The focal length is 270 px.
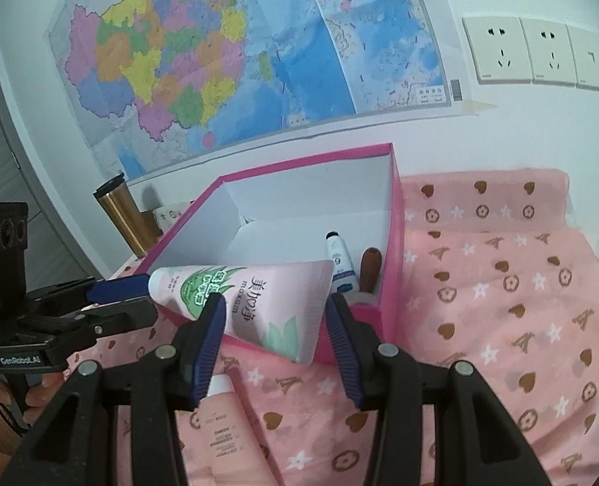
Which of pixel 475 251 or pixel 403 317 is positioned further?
pixel 475 251

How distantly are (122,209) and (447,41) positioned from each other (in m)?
0.65

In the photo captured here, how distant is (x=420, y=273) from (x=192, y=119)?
17.44 inches

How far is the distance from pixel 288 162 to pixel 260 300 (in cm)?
28.6

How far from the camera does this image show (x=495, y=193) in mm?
287

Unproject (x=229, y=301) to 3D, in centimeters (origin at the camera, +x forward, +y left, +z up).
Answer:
(13.3, 3.5, -3.0)

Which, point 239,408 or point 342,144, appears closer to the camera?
point 239,408

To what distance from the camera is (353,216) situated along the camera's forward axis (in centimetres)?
39.3

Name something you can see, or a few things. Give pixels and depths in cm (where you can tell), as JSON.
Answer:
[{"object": "box", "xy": [396, 229]}, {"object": "gold flask", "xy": [126, 220], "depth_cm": 50.5}, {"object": "pink patterned cloth", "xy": [503, 308]}]

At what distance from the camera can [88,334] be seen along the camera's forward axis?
4.25 inches

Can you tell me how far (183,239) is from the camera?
1.196 ft

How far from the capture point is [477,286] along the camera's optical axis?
9.03 inches

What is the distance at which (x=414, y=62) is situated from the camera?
0.825 feet

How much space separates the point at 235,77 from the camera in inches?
13.59

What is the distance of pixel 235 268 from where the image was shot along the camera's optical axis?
0.15m

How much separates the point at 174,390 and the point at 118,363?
36.1cm

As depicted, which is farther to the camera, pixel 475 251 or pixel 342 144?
pixel 342 144

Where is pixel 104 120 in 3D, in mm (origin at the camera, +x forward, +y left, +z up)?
(507, 496, 317)
